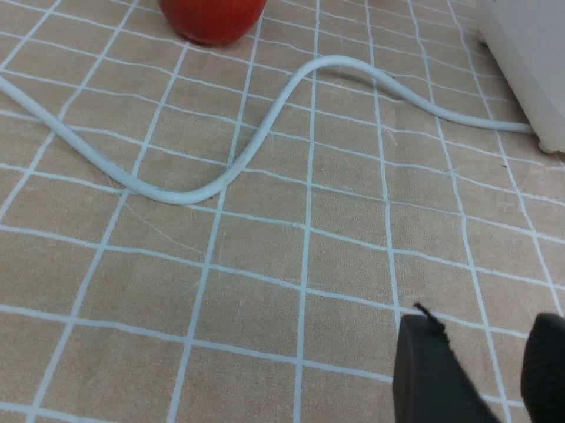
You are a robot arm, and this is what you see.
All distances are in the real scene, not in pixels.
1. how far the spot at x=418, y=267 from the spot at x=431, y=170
approximately 9.2 centimetres
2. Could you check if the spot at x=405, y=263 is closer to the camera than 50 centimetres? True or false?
true
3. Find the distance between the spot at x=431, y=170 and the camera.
approximately 34.9 centimetres
